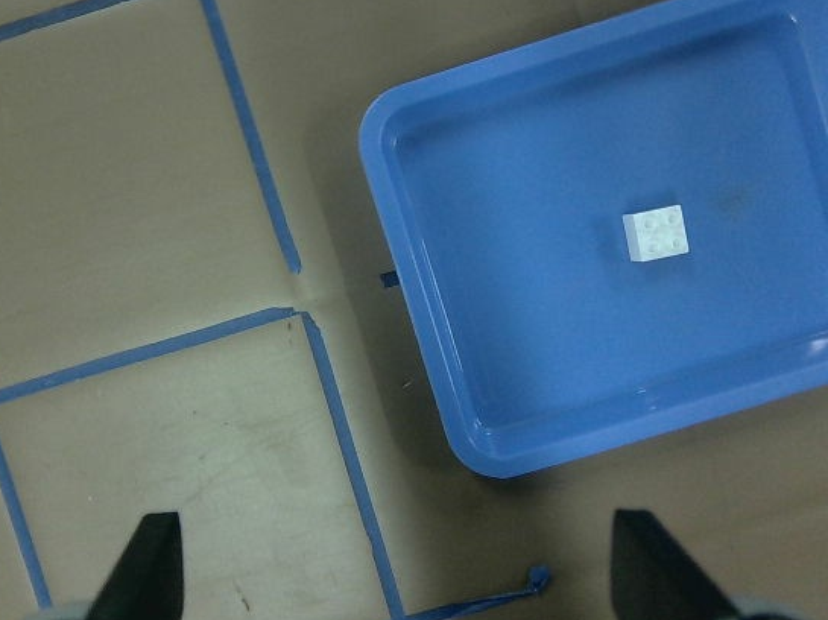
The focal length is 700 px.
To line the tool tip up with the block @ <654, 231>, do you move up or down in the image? Up.
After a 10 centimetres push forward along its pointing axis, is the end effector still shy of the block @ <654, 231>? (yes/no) Yes.
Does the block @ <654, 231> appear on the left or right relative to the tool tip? Right.
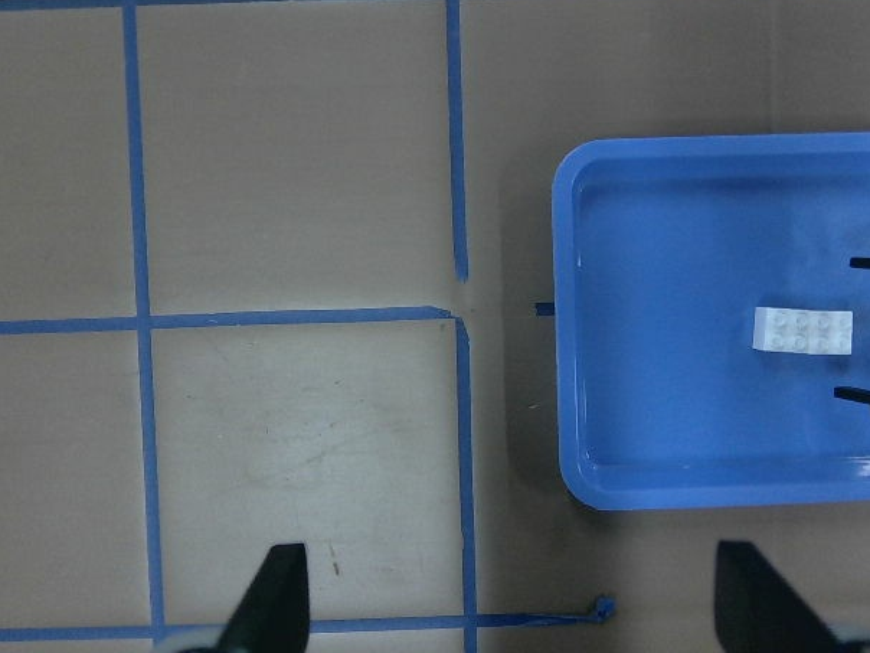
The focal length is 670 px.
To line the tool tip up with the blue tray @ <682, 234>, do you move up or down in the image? Up.
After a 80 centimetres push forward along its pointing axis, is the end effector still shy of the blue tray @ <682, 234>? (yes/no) No.
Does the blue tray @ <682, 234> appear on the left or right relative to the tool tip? Right.
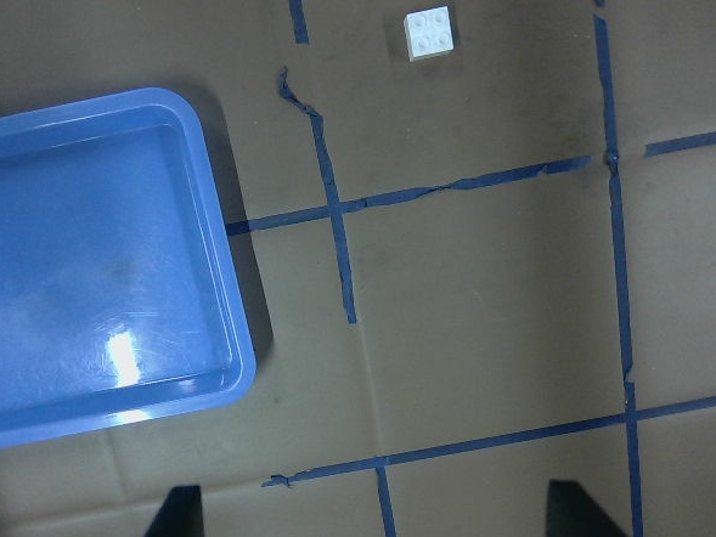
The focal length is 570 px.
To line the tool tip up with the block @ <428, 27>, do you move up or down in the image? Up.
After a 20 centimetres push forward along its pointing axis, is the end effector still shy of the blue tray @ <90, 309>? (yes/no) Yes.
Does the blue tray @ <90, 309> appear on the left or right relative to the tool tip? Left.
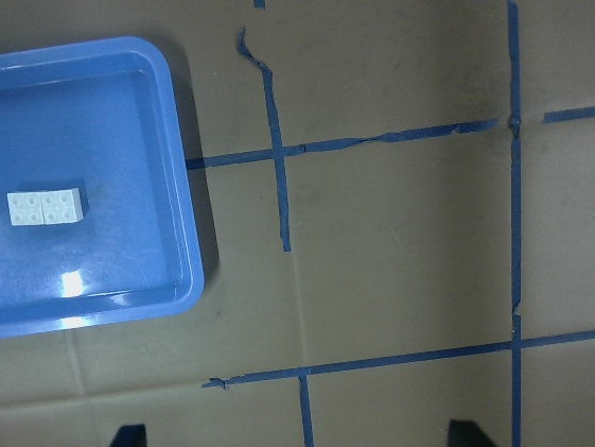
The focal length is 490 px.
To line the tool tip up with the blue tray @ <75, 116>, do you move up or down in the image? Up.
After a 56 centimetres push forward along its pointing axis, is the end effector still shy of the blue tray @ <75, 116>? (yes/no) No.
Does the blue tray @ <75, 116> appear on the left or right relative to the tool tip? Left.
